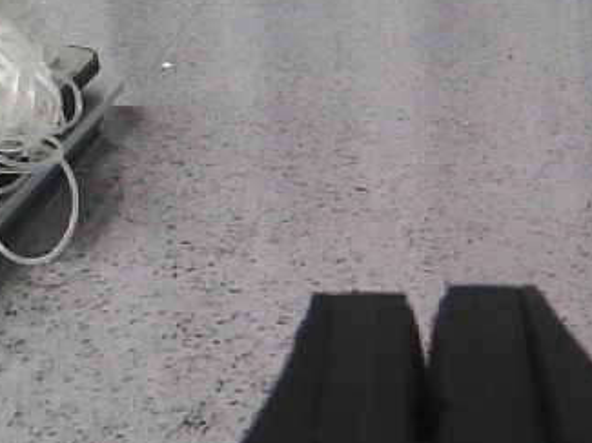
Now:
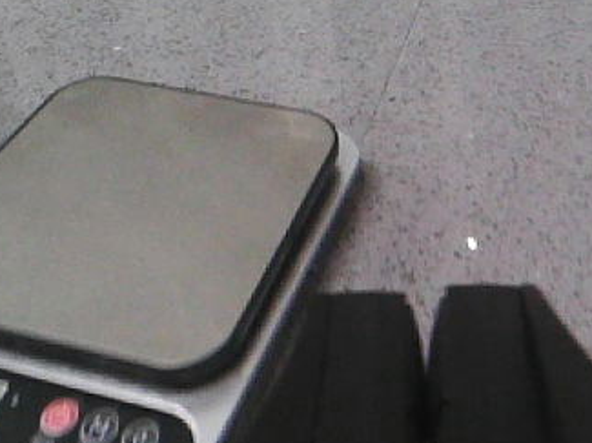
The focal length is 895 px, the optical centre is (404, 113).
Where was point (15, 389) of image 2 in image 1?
out of view
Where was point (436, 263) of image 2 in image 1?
[204, 152]
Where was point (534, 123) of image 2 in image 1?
[296, 67]
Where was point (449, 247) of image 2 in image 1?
[217, 142]
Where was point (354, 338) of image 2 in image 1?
on the gripper
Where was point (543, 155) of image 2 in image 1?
[305, 83]
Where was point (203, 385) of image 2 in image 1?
out of view
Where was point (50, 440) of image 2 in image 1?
out of view
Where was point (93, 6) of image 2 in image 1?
out of view
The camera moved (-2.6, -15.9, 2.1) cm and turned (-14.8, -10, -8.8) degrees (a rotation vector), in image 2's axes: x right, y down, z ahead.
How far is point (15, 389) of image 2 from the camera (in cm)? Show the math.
In image 1: out of view, so can't triangulate
Estimated depth ≈ 30.3 cm
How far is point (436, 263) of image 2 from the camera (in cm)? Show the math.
In image 1: (204, 152)
Lens distortion: small
Corrected for the turn = (204, 152) rotated by (14.8, 10, 8.8) degrees = (375, -100)
Shift in y = -100 - 263 = -363 px
Pixels from centre = -100 - 113 = -213 px
Depth = (focal length × move down - pixels from centre × move ahead) / shift = (895 × (-15.9) - (-213) × 2.1) / (-363) = (-14230.5 - (-447.3)) / (-363) = -13783.2 / (-363) = 38.0 cm
